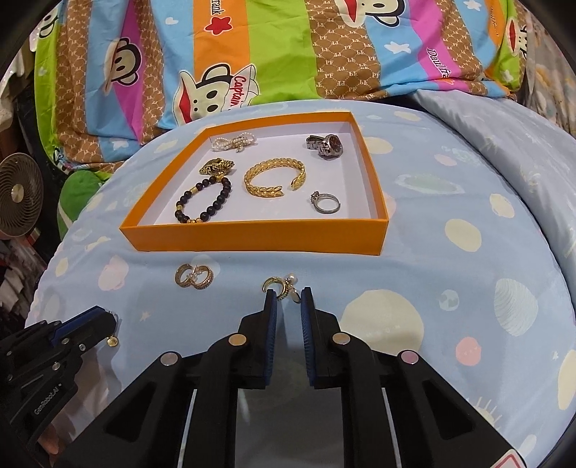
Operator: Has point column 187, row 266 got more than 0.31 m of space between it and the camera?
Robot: Nope
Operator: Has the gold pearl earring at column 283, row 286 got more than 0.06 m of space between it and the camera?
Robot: Yep
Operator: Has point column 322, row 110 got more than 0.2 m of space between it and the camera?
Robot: Yep
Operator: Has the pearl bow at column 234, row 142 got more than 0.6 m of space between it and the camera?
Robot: Nope
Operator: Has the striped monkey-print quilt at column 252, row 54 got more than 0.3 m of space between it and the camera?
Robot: Yep
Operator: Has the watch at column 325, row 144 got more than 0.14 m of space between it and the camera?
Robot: Yep
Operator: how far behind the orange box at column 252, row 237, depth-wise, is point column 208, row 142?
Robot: 0.145 m
